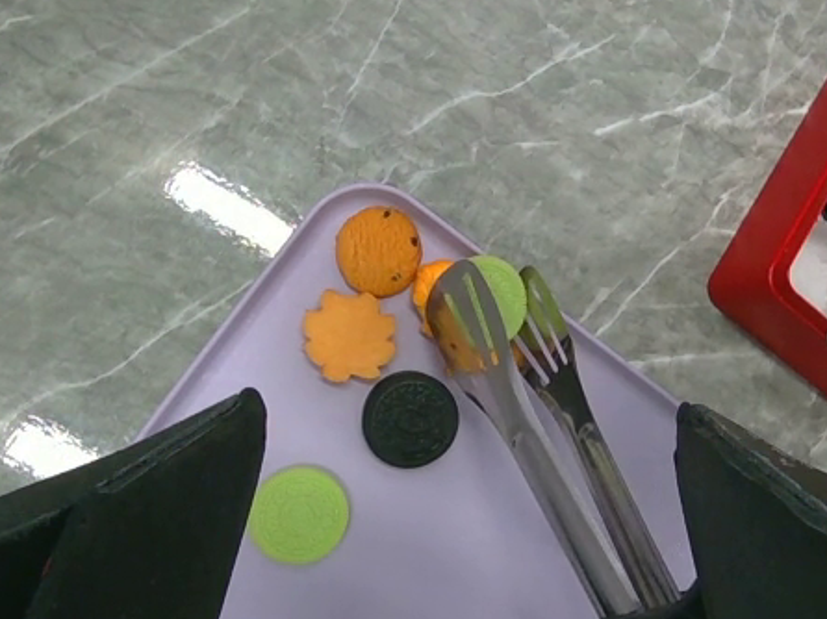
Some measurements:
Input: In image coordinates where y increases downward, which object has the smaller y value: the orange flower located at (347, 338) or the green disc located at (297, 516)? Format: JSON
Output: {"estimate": "the orange flower"}
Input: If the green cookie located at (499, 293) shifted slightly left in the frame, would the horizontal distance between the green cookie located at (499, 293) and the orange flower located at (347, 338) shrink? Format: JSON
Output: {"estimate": "yes"}
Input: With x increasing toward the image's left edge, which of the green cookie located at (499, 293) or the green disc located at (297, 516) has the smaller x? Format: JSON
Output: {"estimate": "the green cookie"}
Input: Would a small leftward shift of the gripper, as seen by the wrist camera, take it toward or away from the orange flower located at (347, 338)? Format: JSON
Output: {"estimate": "toward"}
